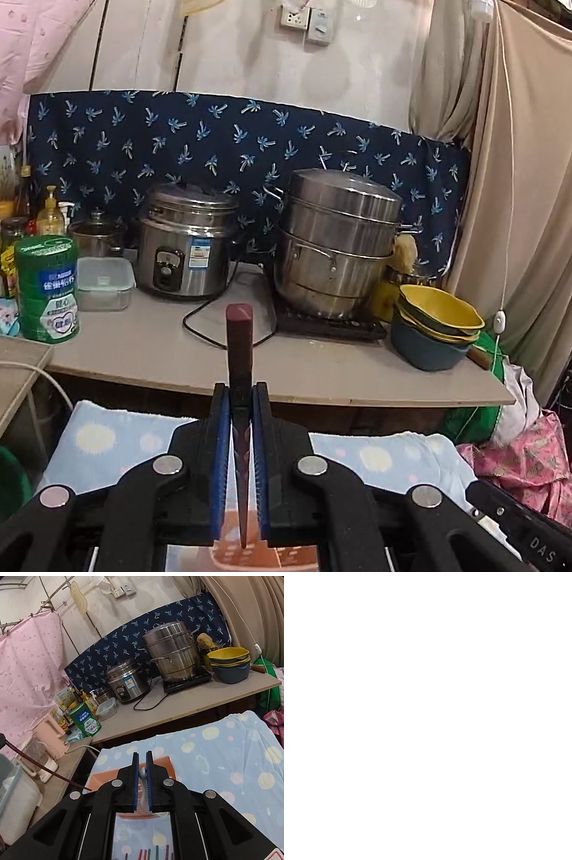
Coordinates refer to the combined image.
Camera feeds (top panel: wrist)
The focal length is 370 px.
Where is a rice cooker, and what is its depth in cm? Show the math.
Location: (188, 250)
Endpoints: (139, 236), (227, 250)
Apparent size = √((227 − 139)² + (250 − 236)²) = 89 px
True size ≈ 21.8 cm
Depth = focal length × true size / apparent size = 370 × 21.8 / 89 = 90.6 cm
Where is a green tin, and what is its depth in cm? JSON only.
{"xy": [47, 292], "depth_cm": 59.9}
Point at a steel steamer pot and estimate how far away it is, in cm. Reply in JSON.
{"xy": [334, 244], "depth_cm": 76.4}
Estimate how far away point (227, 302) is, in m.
0.95
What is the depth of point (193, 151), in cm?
101.8
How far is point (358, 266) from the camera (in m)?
0.79
